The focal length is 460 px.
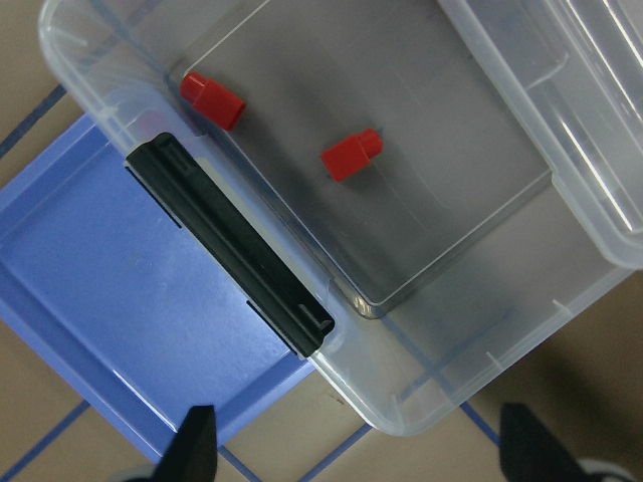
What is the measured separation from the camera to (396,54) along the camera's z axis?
0.45 metres

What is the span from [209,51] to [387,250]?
0.863ft

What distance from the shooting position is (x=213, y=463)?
0.14 m

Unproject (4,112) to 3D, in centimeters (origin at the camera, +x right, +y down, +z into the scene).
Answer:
(-31.2, -12.4, 44.9)

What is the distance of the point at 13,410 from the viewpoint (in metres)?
0.51

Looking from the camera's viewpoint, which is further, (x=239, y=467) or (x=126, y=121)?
(x=239, y=467)

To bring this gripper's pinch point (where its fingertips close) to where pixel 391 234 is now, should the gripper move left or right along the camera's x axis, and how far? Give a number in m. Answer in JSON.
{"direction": "right", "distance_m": 0.056}

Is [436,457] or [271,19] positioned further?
[436,457]

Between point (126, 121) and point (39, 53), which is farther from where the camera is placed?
point (39, 53)

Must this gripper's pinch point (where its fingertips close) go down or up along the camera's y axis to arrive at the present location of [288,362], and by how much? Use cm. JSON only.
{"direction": "down", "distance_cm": 7.2}

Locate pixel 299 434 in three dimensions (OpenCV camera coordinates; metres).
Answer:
(-0.029, 0.220, 0.527)

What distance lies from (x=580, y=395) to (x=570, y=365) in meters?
0.04

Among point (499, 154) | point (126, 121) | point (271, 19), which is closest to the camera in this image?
point (126, 121)

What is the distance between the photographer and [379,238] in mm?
485

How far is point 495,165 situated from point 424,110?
9.3 centimetres

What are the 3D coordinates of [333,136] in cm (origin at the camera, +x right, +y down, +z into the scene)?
(0.7, -10.4, 46.3)

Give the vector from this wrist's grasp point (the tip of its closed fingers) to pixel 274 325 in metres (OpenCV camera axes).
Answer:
(-0.047, 0.001, 0.161)

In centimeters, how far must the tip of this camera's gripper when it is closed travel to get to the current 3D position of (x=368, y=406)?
18.5

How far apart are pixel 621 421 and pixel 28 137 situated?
0.71 meters

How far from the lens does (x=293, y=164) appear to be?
466mm

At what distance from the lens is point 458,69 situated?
0.46 meters

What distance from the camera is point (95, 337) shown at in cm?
49.1

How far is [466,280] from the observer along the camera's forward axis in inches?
19.64

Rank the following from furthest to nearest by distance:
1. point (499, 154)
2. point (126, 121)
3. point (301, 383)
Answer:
point (301, 383)
point (499, 154)
point (126, 121)

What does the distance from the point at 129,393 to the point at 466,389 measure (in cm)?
36.0

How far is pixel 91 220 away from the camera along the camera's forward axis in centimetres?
46.9

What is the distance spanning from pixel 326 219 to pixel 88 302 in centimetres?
26.2
